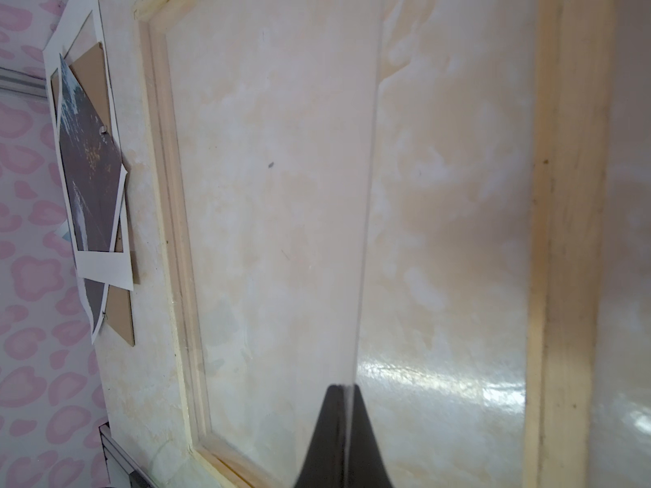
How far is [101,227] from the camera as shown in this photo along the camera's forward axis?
46.1 cm

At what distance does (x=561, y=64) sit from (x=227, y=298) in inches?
10.59

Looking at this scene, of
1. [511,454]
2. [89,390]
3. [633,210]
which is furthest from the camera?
[89,390]

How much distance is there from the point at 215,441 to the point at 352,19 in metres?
0.384

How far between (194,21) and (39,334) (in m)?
0.722

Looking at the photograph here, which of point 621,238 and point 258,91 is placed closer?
point 621,238

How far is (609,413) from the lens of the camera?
10.1 centimetres

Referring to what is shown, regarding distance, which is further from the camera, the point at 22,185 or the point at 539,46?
the point at 22,185

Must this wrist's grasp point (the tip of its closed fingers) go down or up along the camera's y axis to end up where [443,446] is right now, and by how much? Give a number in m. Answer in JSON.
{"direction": "down", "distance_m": 0.053}

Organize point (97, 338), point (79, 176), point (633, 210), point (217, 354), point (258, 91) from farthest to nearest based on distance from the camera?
point (97, 338)
point (79, 176)
point (217, 354)
point (258, 91)
point (633, 210)

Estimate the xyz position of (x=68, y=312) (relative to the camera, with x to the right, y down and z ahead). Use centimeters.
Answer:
(-58.2, 14.7, 65.4)

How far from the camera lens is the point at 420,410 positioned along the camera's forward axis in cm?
15.2

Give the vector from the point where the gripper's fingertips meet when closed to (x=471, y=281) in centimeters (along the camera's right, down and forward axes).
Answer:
(6.6, -3.4, 3.3)

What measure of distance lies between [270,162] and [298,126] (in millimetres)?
34

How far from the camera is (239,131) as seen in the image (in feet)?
0.728

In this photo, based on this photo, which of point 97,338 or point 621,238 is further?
point 97,338

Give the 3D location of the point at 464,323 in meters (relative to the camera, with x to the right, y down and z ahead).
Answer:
(0.069, 0.037, 0.131)

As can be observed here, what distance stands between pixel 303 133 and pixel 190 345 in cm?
26.1

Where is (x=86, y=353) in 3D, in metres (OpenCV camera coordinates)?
(-0.559, 0.240, 0.673)

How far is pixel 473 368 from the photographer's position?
13.1cm

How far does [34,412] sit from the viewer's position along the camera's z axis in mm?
605

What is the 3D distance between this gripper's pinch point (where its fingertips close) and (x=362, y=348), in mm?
82

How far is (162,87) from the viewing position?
27.9 cm

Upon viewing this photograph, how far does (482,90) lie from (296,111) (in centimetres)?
11.1

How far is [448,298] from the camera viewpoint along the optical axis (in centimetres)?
13.5

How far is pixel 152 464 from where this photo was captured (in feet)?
1.551

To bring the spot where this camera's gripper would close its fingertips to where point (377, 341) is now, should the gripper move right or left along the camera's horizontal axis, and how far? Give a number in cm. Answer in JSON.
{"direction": "right", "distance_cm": 2.8}
